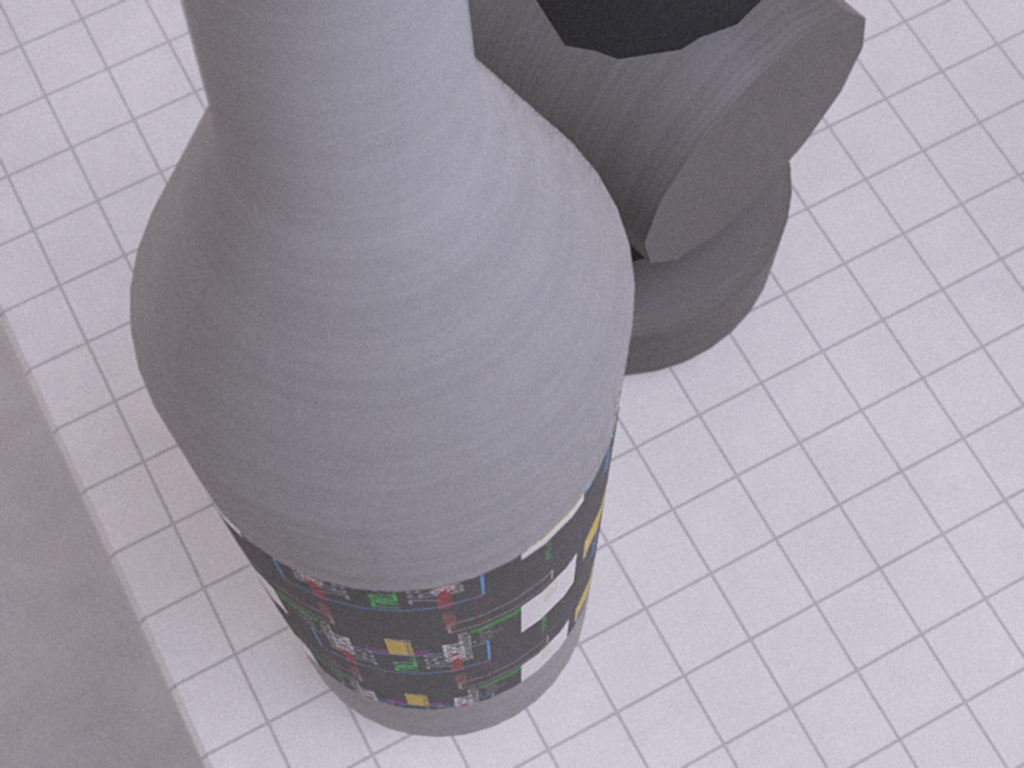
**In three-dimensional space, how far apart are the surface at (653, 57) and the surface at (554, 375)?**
125 mm

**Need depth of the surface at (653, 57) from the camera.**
324 mm

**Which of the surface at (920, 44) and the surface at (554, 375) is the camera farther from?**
The surface at (920, 44)

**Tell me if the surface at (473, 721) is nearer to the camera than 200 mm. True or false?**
False

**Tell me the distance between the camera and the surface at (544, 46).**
335 mm

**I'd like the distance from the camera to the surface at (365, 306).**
196 mm

